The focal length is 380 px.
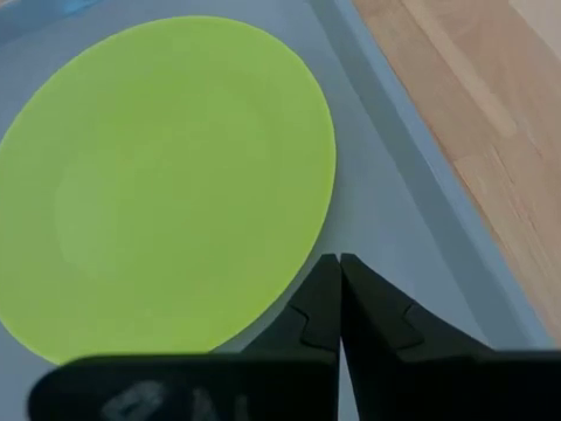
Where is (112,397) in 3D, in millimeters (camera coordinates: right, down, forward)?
(-15, 17, 35)

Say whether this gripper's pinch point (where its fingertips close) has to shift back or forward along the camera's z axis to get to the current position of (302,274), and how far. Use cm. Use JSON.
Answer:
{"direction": "forward", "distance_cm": 11.0}

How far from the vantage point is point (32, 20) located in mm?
353

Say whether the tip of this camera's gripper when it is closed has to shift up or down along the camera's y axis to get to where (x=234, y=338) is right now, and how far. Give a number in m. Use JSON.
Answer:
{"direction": "down", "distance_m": 0.053}

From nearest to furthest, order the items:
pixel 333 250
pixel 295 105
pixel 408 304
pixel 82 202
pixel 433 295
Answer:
pixel 408 304 → pixel 433 295 → pixel 333 250 → pixel 295 105 → pixel 82 202

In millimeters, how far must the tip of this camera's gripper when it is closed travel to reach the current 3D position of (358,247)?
111

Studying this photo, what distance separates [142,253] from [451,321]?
184 mm

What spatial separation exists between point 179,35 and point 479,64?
8.43 inches

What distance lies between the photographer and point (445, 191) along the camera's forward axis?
0.203 m

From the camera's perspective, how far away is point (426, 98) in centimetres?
24.1

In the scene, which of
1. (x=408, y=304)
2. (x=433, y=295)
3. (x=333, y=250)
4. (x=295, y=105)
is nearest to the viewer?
(x=408, y=304)

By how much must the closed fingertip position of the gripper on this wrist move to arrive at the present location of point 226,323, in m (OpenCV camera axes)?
(-0.045, 0.041, 0.094)

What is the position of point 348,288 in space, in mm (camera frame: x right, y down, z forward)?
(15, 17, 82)

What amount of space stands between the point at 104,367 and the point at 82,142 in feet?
0.936

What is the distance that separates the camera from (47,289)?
0.242 m

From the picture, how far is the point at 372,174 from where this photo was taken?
229 mm

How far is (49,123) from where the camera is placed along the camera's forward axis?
0.288 meters

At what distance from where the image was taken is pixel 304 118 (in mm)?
235

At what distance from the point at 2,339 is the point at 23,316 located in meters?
0.033

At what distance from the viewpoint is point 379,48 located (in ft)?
0.866

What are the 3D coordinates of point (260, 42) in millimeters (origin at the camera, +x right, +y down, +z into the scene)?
(-14, -116, 262)

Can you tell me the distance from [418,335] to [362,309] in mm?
13

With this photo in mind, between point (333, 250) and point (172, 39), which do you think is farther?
point (172, 39)

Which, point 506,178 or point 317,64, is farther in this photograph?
point 317,64

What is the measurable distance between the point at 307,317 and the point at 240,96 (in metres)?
0.219

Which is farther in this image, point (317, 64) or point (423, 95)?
point (317, 64)

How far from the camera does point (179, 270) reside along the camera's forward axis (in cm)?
22.9
